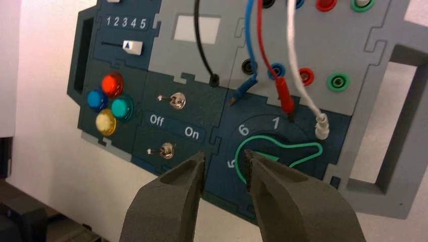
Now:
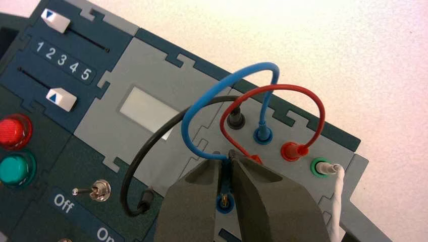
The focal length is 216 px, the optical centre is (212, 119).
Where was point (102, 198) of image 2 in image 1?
[180, 106]
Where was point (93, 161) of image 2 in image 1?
[166, 82]
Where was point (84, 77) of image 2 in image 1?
[142, 26]
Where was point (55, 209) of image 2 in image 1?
[153, 126]
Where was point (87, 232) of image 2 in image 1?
[178, 134]
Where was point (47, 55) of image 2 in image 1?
[115, 24]
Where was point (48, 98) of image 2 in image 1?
[124, 47]
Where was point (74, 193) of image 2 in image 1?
[160, 99]
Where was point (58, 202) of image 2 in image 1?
[153, 121]
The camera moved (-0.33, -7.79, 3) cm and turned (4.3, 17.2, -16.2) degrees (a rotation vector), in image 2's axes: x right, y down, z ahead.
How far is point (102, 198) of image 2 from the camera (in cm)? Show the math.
In image 1: (180, 106)
Lens distortion: small
Corrected for the turn = (180, 106) rotated by (-4.3, -17.2, 16.2) degrees = (113, 103)
Parallax in y = 103 - 198 = -95 px
Pixels from centre = 103 - 119 = -16 px
Depth = (focal length * move down - pixels from centre * move ahead) / parallax = (216 * (-7.79) - (-16) * 3) / (-95) = (-1682.64 - (-48)) / (-95) = -1634.64 / (-95) = 17.2 cm
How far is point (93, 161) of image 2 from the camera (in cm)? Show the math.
In image 1: (166, 82)
Lens distortion: small
Corrected for the turn = (166, 82) rotated by (-4.3, -17.2, 16.2) degrees = (105, 73)
Parallax in y = 73 - 161 = -88 px
Pixels from centre = 73 - 119 = -46 px
Depth = (focal length * move down - pixels from centre * move ahead) / parallax = (216 * (-7.79) - (-46) * 3) / (-88) = (-1682.64 - (-138)) / (-88) = -1544.64 / (-88) = 17.6 cm
